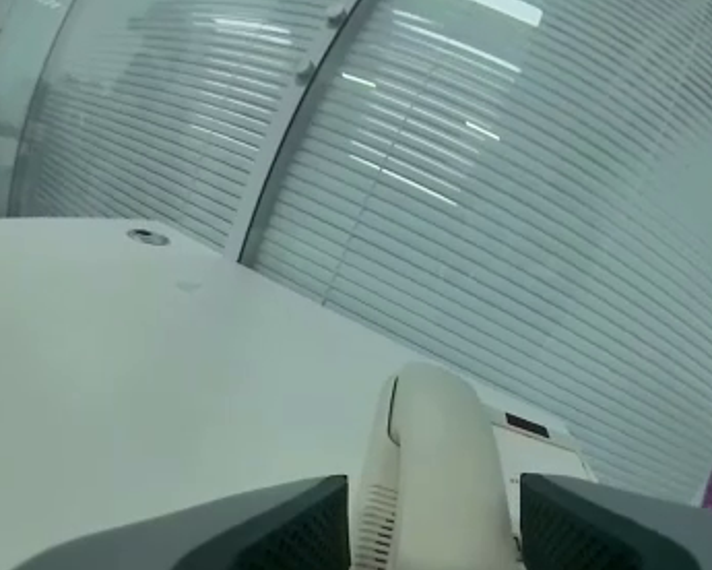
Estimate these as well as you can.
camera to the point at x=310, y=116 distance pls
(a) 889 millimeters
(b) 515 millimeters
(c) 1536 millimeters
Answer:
(b) 515 millimeters
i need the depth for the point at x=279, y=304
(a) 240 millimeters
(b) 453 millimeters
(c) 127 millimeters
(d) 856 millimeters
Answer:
(b) 453 millimeters
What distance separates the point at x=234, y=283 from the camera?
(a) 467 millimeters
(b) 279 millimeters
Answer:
(a) 467 millimeters
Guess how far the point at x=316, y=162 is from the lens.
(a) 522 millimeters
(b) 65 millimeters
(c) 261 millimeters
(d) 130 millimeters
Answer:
(a) 522 millimeters
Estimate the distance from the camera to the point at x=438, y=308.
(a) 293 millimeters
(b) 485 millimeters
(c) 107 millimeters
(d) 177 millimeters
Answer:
(b) 485 millimeters
